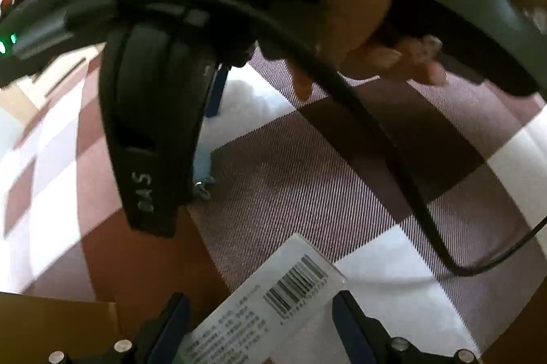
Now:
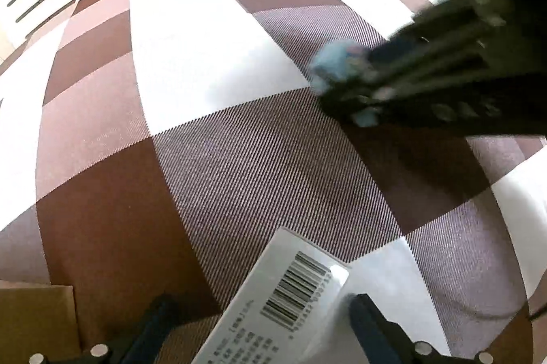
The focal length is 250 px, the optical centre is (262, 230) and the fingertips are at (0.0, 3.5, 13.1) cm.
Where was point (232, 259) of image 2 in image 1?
[246, 264]
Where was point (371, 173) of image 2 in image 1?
[359, 173]
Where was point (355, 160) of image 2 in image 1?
[343, 164]
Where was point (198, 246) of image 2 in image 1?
[217, 256]
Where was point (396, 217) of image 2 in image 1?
[387, 208]
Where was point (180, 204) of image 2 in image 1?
[202, 225]
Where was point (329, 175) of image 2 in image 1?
[322, 181]
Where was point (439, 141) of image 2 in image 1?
[424, 129]
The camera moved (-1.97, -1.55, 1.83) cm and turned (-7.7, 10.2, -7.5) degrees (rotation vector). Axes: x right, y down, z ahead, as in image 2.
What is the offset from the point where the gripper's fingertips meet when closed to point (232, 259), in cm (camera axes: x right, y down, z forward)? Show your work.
Match in image 1: (246, 264)
Lens distortion: small
Corrected for the turn = (246, 264) rotated by (7.7, -10.2, 7.5) degrees = (198, 225)
Disparity in x = 198 - 232 = -34 px
Pixels from centre = 198 - 262 = -64 px
Depth = (focal length × move right - pixels from centre × move ahead) / disparity = (250 × (-1.97) - (-64) × 1.83) / (-34) = (-492.5 - (-117.12)) / (-34) = -375.38 / (-34) = 11.0 cm
Right of the camera = (x - centre x) × depth / focal length = (232 - 262) × 11.0 / 250 = -1.3 cm
Down from the camera = (y - centre y) × depth / focal length = (259 - 230) × 11.0 / 250 = 1.3 cm
From the fingertips = (right, down, depth) - fingertips = (-1.3, 1.3, 11.0) - (0.0, 3.5, 13.1) = (-1.3, -2.2, -2.1) cm
Between the fingers? no
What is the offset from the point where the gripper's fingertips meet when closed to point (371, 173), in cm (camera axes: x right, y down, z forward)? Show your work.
Match in image 1: (359, 173)
Lens distortion: large, but it has little effect on this depth
Corrected for the turn = (359, 173) rotated by (7.7, -10.2, 7.5) degrees = (322, 151)
Disparity in x = 322 - 371 = -49 px
Pixels from centre = 322 - 262 = 60 px
Depth = (focal length × move right - pixels from centre × move ahead) / disparity = (250 × (-1.97) - 60 × 1.83) / (-49) = (-492.5 - 109.8) / (-49) = -602.3 / (-49) = 12.3 cm
Right of the camera ≈ 5.9 cm
Down from the camera ≈ -3.1 cm
From the fingertips = (right, down, depth) - fingertips = (5.9, -3.1, 12.3) - (0.0, 3.5, 13.1) = (5.9, -6.6, -0.8) cm
Between the fingers? no
